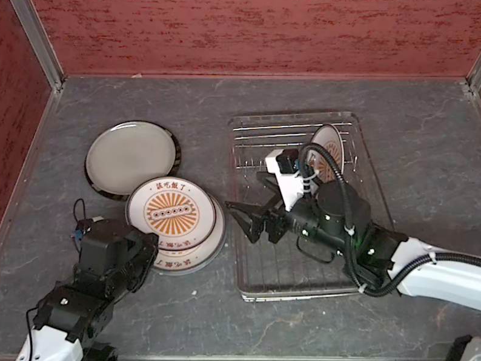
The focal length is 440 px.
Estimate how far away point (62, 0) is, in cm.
109.4
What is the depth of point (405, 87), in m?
1.243
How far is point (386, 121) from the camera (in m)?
1.166
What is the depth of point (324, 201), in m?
0.612
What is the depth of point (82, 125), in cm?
114.0
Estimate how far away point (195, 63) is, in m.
1.255
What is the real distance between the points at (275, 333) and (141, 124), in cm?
57.2
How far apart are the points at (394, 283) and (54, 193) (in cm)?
77.0
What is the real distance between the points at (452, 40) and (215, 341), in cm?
95.7
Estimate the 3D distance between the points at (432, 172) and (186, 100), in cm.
65.5
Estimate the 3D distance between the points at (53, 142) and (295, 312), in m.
0.714
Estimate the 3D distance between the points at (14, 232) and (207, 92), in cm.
57.4
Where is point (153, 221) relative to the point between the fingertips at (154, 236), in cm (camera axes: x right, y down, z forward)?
-0.7, -2.4, 2.2
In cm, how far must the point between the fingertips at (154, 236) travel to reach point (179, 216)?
6.9
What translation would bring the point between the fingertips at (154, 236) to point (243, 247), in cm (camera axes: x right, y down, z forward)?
16.9, 3.9, 6.2
